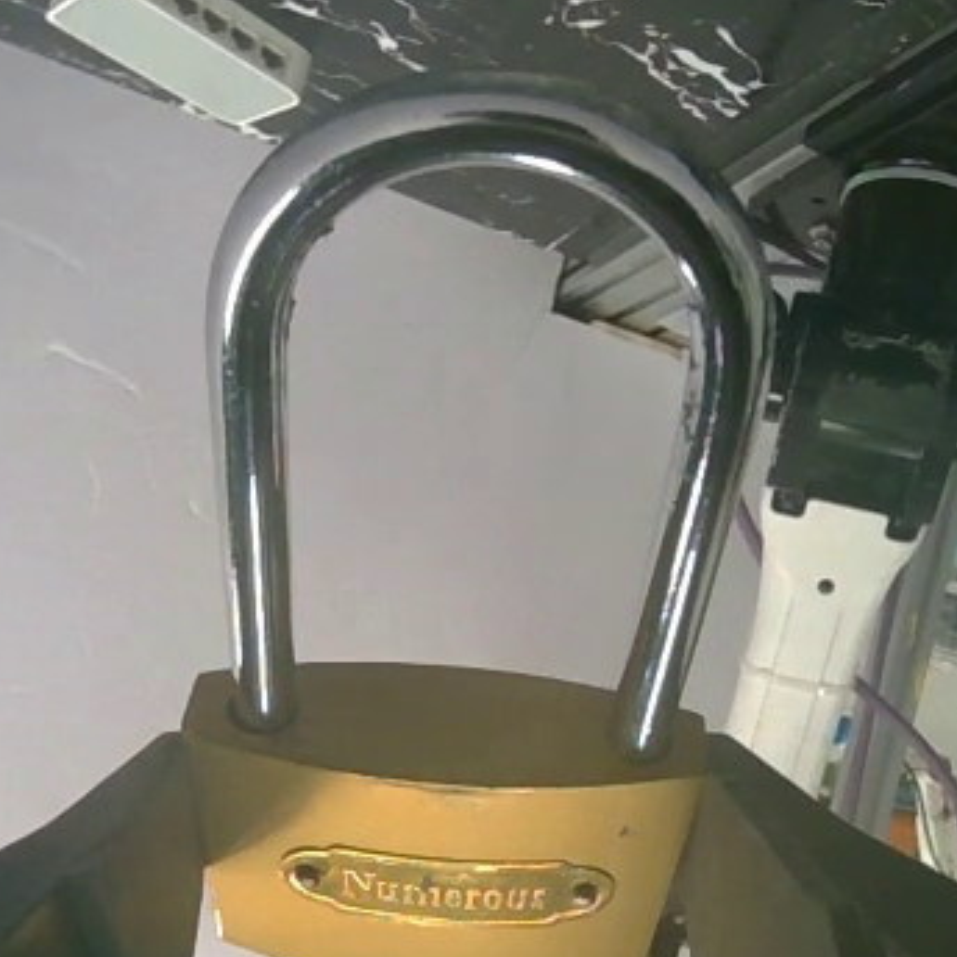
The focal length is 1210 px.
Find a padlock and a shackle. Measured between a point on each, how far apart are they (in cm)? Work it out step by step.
Padlock: at (446, 810), depth ≈ 12.8 cm
Shackle: at (463, 118), depth ≈ 10.6 cm
Gap across the image ≈ 6.5 cm
Depth gap = 12.8 − 10.6 = 2.2 cm
Straight-line distance = √(gap across the image² + depth gap²) = √(6.5² + 2.2²) = 6.9 cm
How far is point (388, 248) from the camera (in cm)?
76.7
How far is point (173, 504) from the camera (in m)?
0.731
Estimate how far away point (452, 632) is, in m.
0.787
